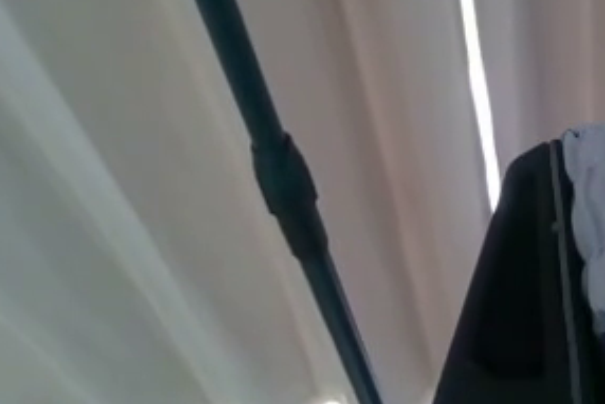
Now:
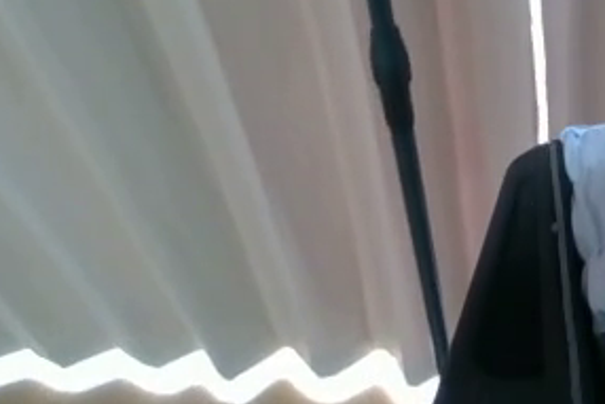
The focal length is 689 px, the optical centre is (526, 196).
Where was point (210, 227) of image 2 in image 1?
[111, 307]
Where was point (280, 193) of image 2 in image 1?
[188, 267]
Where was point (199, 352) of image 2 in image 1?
out of view
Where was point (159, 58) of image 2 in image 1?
[8, 131]
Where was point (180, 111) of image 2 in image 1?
[49, 187]
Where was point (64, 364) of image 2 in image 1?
out of view
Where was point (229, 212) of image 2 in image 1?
[131, 290]
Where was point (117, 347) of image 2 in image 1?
out of view
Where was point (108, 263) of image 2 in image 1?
out of view
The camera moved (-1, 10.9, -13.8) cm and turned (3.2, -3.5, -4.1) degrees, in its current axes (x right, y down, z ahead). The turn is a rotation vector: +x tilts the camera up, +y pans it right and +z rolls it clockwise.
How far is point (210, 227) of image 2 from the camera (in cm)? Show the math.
Same point in image 1: (111, 307)
Lens distortion: small
Corrected for the turn = (111, 307) rotated by (-3.2, 3.5, 4.1) degrees = (155, 314)
Parallax in y = 314 - 227 = 87 px
Pixels from centre = 314 - 196 = 118 px
Depth = (focal length * move down - pixels from centre * move ahead) / parallax = (689 * 10.9 - 118 * (-13.8)) / 87 = (7510.1 - (-1628.4)) / 87 = 9138.5 / 87 = 105.0 cm
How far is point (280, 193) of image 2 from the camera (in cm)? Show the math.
Same point in image 1: (188, 267)
Lens distortion: small
Corrected for the turn = (188, 267) rotated by (-3.2, 3.5, 4.1) degrees = (231, 281)
Parallax in y = 281 - 193 = 88 px
Pixels from centre = 281 - 196 = 85 px
Depth = (focal length * move down - pixels from centre * move ahead) / parallax = (689 * 10.9 - 85 * (-13.8)) / 88 = (7510.1 - (-1173)) / 88 = 8683.1 / 88 = 98.7 cm
